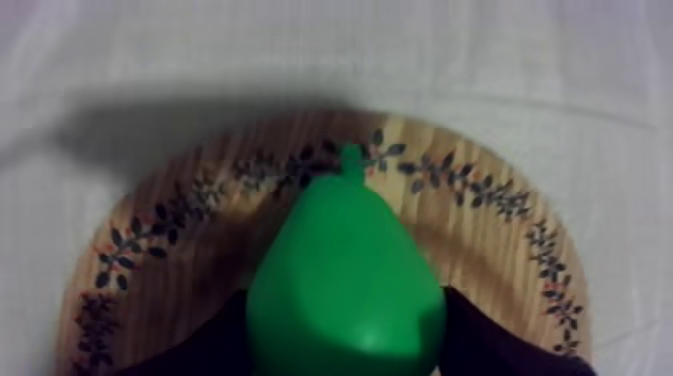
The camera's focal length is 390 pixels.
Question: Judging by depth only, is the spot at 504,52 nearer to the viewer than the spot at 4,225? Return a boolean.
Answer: False

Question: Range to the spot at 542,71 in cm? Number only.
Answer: 21.7

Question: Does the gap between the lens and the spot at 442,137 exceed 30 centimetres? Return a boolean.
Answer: False

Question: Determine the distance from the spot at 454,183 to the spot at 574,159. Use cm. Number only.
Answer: 10.5

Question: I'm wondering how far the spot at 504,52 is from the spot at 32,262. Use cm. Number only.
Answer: 30.1

